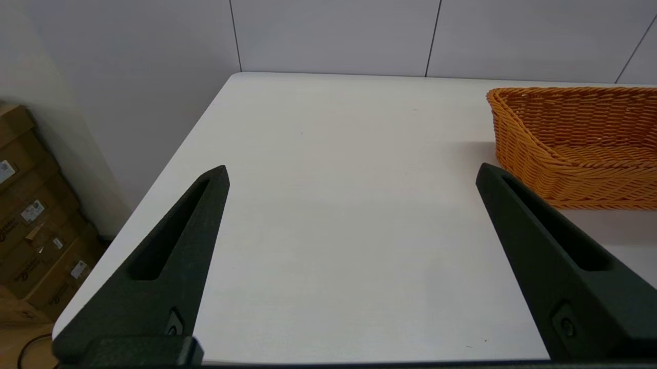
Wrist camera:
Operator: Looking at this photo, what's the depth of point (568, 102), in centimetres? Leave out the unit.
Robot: 47.9
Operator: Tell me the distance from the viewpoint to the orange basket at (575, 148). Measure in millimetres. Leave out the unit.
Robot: 511
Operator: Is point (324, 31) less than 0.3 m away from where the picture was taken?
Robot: no
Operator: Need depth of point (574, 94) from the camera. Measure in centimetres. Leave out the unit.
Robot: 47.3
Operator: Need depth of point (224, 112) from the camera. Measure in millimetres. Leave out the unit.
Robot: 561
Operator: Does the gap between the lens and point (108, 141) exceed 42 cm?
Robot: yes
